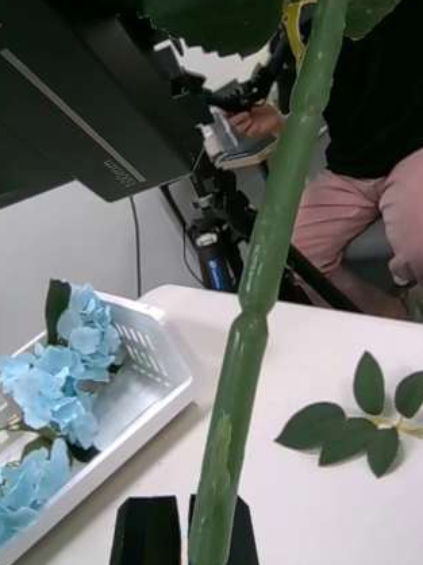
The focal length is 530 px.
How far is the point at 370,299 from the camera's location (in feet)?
5.07

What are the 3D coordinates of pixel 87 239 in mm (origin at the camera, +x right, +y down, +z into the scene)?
(-561, -194, 2363)

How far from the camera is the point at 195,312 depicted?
873mm

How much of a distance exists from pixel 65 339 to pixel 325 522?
39.3cm

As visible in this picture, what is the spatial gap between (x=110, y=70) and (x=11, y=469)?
1.786ft

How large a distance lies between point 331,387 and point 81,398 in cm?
31.8

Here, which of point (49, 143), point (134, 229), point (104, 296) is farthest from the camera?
point (134, 229)

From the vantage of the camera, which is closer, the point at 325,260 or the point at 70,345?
the point at 70,345

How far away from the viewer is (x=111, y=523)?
54.1cm

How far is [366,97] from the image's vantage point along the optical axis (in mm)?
1299

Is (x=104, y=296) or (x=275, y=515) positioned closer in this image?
(x=275, y=515)

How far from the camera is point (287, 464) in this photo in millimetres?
499

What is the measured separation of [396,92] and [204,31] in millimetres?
1332

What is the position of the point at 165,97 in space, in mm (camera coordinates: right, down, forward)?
(-10, -42, 118)

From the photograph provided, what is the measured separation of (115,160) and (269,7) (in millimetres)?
43

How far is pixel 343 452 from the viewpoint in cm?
47.6

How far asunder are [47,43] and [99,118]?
1.9 cm

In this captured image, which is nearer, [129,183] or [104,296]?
[129,183]

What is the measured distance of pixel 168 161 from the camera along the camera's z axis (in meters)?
0.12

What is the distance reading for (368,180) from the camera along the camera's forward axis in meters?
1.45

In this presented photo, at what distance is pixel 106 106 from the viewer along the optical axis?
0.10 metres

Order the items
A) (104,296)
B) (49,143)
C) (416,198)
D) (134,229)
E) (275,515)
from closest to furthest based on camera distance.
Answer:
(49,143)
(275,515)
(104,296)
(416,198)
(134,229)

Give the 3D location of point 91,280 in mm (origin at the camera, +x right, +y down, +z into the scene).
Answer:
(-547, -11, 2389)
